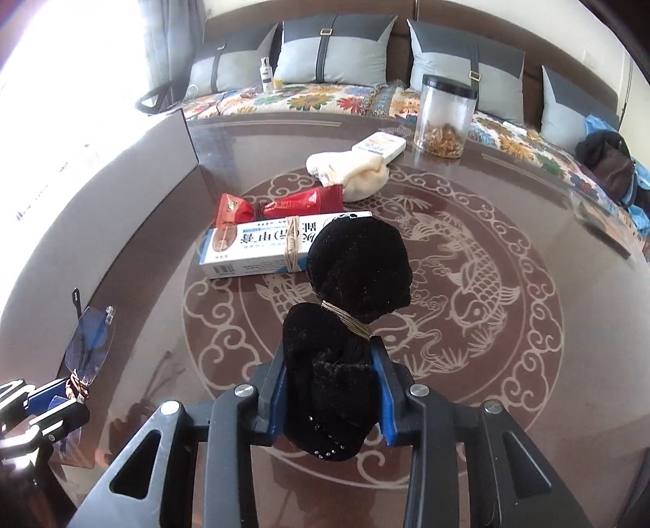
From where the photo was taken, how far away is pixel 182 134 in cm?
26.6

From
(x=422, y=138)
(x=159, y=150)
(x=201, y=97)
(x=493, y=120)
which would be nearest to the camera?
(x=159, y=150)

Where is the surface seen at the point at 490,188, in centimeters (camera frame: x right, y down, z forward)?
(21.8, -12.4, 27.3)

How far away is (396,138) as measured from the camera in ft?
1.019

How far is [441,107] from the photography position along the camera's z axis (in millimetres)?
265

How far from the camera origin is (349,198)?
224 millimetres

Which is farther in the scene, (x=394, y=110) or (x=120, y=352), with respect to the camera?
(x=394, y=110)

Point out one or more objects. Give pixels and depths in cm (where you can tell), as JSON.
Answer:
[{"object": "cream cloth", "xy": [353, 171], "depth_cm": 20.6}, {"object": "clear jar", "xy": [445, 118]}, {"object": "small white pack", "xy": [380, 146], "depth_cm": 29.1}, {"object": "brown patterned table", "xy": [507, 365], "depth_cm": 14.5}, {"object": "blue-and-white box", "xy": [260, 252], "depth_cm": 18.2}, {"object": "glasses", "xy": [89, 341]}]

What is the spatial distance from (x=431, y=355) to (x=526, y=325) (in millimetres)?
99

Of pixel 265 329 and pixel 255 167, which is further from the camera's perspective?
pixel 255 167

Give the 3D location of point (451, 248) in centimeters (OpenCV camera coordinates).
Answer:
(11.2, -2.8, 21.1)

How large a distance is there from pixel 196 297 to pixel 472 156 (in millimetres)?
430

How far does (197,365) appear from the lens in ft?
0.508

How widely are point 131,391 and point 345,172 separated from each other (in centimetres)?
26.3

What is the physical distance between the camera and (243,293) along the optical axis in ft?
0.619

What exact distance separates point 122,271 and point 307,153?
281 mm

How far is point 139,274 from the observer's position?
20.4 centimetres

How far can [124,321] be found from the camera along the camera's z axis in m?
0.174
